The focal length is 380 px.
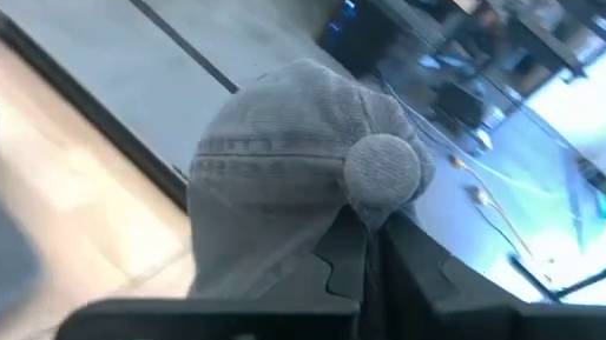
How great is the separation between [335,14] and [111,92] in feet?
5.46

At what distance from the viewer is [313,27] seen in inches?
116.83

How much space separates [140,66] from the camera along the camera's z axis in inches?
76.03

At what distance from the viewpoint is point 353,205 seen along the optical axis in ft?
0.32

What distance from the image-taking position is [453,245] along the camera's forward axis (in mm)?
2124

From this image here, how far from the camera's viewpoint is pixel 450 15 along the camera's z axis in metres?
2.61

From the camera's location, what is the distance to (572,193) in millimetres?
3504

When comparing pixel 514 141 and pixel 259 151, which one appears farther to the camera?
pixel 514 141

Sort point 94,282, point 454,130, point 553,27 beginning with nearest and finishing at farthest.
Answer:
point 94,282, point 553,27, point 454,130

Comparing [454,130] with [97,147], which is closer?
[97,147]

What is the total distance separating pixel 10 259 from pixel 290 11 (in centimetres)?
292.8

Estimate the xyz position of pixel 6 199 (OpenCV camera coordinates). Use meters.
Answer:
(-0.291, 0.029, 0.400)

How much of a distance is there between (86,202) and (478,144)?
2.96m

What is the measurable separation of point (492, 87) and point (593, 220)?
5.592 feet

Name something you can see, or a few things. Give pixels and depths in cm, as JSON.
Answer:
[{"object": "top button", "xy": [382, 171], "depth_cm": 9.3}]

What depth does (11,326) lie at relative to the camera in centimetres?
34.3

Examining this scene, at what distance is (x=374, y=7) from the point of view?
2.56m

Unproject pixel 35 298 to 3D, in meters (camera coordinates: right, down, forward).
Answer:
(-0.238, 0.115, 0.362)
